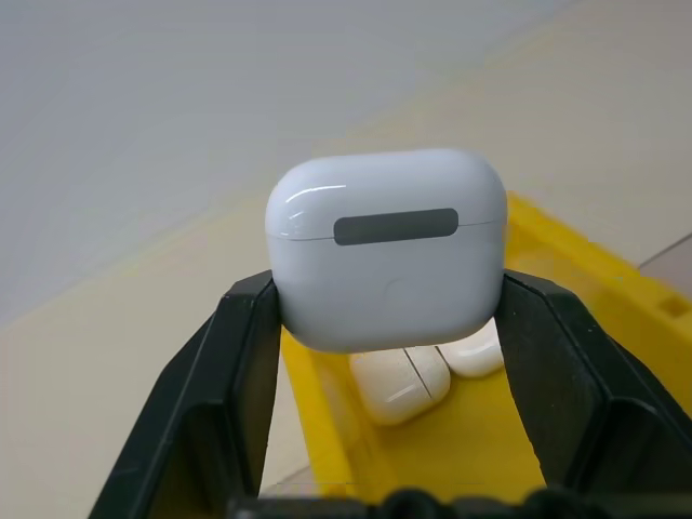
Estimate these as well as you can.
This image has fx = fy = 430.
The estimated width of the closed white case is 4.7 centimeters.
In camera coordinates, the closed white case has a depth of 8.4 centimeters.
